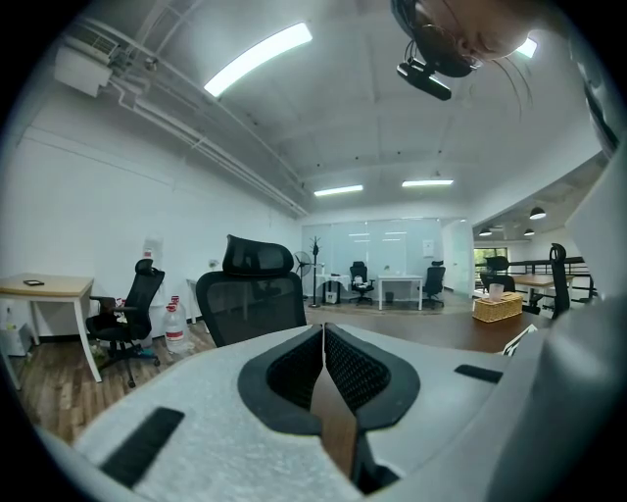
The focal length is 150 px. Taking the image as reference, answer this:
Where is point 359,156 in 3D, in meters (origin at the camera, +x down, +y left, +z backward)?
(-2.337, -1.005, -3.241)

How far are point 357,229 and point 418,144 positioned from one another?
2726 millimetres

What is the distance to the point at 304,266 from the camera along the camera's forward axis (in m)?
4.35

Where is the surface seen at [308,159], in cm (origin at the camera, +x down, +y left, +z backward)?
(-233.2, 26.6, -342.4)

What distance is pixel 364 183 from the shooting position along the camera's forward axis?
4.22m

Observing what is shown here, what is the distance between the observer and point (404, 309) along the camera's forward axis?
289.6 cm

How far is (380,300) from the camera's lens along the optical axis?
3.11m

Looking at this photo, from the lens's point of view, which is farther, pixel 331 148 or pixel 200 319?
pixel 331 148

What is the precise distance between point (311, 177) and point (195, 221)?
9.822ft

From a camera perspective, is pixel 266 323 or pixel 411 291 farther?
pixel 411 291

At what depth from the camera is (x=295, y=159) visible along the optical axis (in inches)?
134.82

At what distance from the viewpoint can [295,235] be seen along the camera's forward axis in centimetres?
473.7

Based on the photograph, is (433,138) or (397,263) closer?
(433,138)

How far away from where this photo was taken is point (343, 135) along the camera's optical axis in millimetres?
2637

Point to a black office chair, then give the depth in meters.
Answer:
(254, 293), 0.526 meters

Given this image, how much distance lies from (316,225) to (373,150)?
2674 millimetres

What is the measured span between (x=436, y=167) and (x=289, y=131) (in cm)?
366.8

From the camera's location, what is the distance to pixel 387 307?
3118 mm
